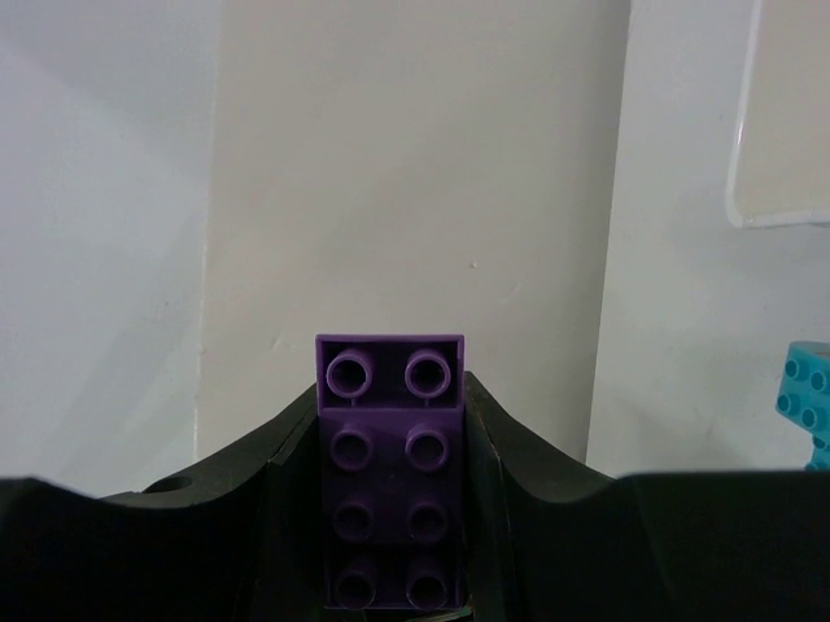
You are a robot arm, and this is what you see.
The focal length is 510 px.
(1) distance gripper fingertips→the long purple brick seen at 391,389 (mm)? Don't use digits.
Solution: thirty-six millimetres
